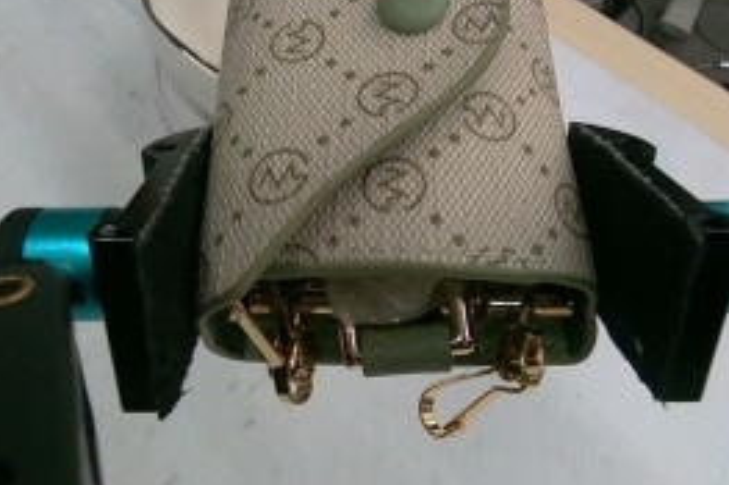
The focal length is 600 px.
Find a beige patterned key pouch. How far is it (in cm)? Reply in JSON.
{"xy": [394, 250], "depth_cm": 8.6}
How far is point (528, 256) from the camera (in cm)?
8.7
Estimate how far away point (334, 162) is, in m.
0.090
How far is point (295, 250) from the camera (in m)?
0.087
